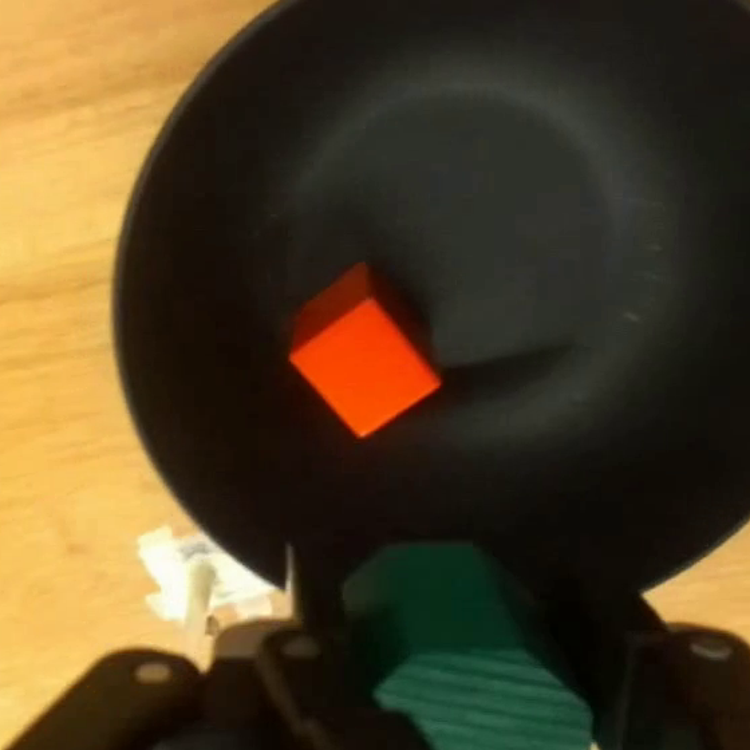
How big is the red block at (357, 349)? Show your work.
Actual size ≈ 4.1 cm
Edge pixels: (316, 296), (404, 410)
Size in pixels = √((404 - 316)² + (410 - 296)²) = 144 px
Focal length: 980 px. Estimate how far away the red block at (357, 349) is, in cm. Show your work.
Depth = focal length · actual size / size in pixels = 980 · 4.1 / 144 = 27.9 cm
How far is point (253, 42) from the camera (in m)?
0.20
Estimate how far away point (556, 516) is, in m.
0.28
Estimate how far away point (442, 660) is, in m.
0.14
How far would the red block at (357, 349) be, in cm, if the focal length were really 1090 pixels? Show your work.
Depth = focal length · actual size / size in pixels = 1090 · 4.1 / 144 = 31.0 cm
